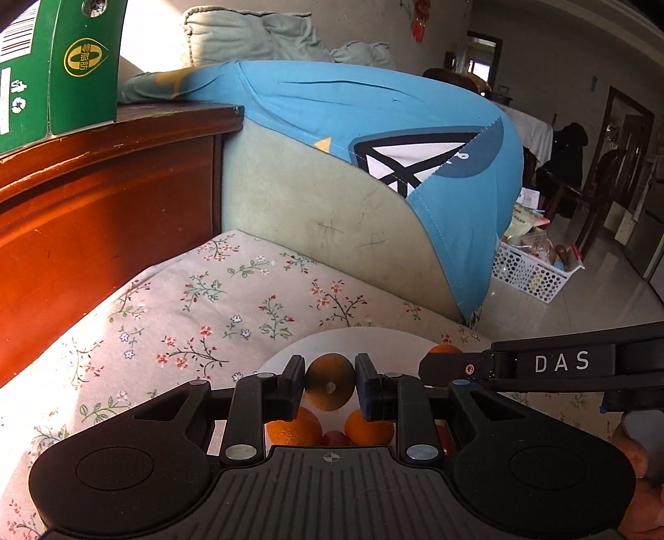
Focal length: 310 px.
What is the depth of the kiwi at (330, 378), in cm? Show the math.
True size: about 2.7 cm
Endpoints: (330, 353), (330, 411)
Size in pixels = 411 - 353 = 58 px
Depth = focal length * true size / size in pixels = 310 * 2.7 / 58 = 14.4 cm
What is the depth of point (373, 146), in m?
0.255
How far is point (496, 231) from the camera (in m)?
0.247
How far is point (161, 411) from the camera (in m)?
0.077
